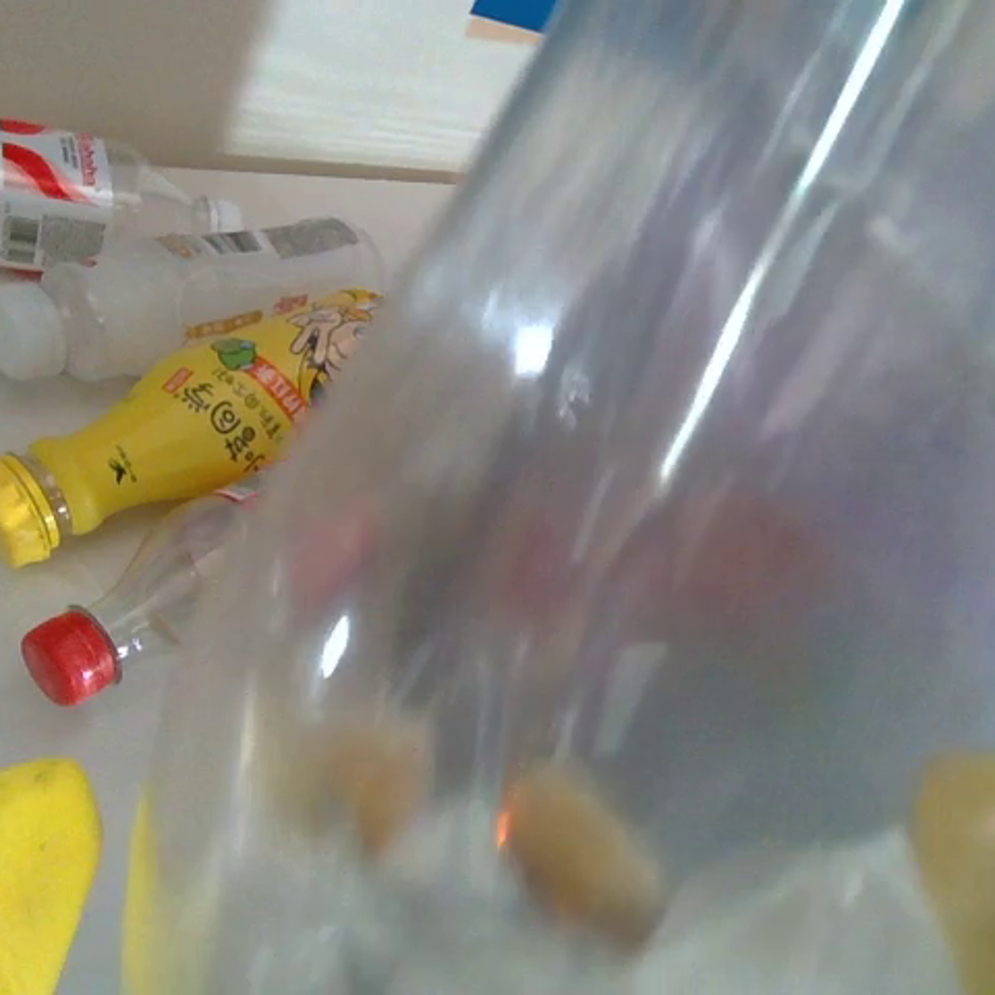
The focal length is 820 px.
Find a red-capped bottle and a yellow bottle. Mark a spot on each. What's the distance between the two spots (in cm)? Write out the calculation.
Red-capped bottle: at (71, 656), depth ≈ 26.9 cm
Yellow bottle: at (200, 415), depth ≈ 33.7 cm
Gap across the image ≈ 8.8 cm
Depth gap = 33.7 − 26.9 = 6.8 cm
Straight-line distance = √(gap across the image² + depth gap²) = √(8.8² + 6.8²) = 11.1 cm
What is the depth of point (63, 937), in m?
0.089
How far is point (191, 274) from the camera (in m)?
0.376
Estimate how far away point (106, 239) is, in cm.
41.2
